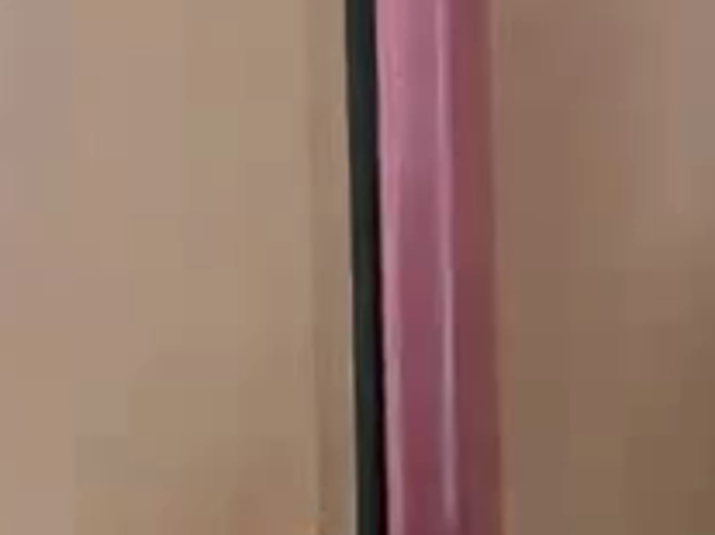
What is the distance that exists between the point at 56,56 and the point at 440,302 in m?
0.151

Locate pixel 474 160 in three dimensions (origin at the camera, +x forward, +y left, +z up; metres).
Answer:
(0.067, -0.007, 0.006)

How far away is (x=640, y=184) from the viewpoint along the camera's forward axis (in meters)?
0.169

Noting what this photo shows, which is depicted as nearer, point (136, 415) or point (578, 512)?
point (578, 512)

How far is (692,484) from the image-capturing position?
0.536 ft

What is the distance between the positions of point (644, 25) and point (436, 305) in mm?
117

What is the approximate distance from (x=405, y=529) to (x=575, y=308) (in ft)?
0.352

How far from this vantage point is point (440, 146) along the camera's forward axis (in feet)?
0.218

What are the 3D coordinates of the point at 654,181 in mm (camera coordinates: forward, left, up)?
(168, -43, 12)

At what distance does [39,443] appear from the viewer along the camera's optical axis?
0.645 ft

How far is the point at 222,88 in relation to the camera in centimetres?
19.0

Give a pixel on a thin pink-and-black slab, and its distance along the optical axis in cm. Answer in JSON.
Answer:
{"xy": [423, 291], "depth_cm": 6.6}

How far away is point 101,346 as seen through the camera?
0.194m

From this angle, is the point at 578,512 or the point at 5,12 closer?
the point at 578,512

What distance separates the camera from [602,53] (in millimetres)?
172

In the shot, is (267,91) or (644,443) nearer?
(644,443)

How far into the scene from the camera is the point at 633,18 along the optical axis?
171 millimetres
